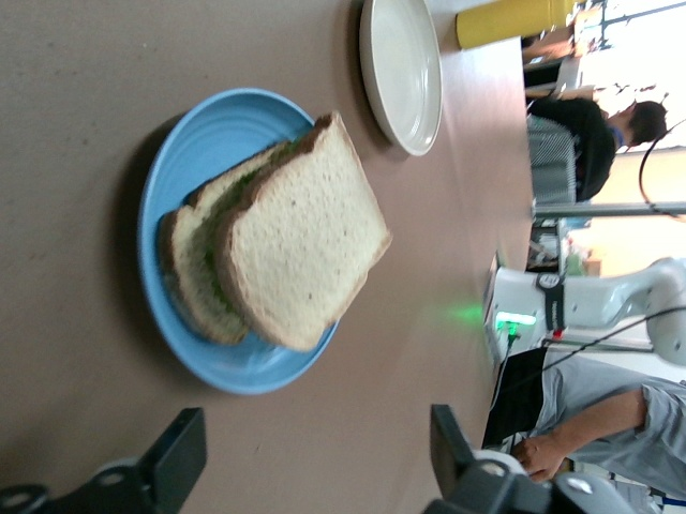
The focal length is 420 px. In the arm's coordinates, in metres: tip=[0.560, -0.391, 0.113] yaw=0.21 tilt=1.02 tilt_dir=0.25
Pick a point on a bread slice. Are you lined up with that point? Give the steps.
Bread slice: at (298, 246)
Where the gripper would land if lowered vertically: (136, 370)
Gap right in the image ≈ 0.086 m
Gap up in the image ≈ 0.067 m
Image right, in the arm's axes = (cos(yaw), sin(yaw)) = (cos(0.21), sin(0.21)) = (0.978, 0.208)
Image up, in the arm's axes = (-sin(yaw), cos(yaw)) = (-0.208, 0.978)
Move = gap right × image right + gap up × image up = 0.086 × (0.978, 0.208) + 0.067 × (-0.208, 0.978) = (0.070, 0.083) m
Target = tip + move = (0.560, -0.391) + (0.070, 0.083) = (0.630, -0.308) m
Length of the move = √(0.070² + 0.083²) = 0.109 m
Lined up (within 0.02 m)? 0.109 ≥ 0.02, so no
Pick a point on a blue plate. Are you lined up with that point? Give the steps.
Blue plate: at (237, 122)
Where the gripper would land if lowered vertically: (136, 370)
Gap right in the image ≈ 0.072 m
Gap up in the image ≈ 0.150 m
Image right, in the arm's axes = (cos(yaw), sin(yaw)) = (cos(0.21), sin(0.21)) = (0.978, 0.208)
Image up, in the arm's axes = (-sin(yaw), cos(yaw)) = (-0.208, 0.978)
Move = gap right × image right + gap up × image up = 0.072 × (0.978, 0.208) + 0.150 × (-0.208, 0.978) = (0.039, 0.162) m
Target = tip + move = (0.560, -0.391) + (0.039, 0.162) = (0.599, -0.229) m
Length of the move = √(0.039² + 0.162²) = 0.167 m
Lined up (within 0.02 m)? 0.167 ≥ 0.02, so no
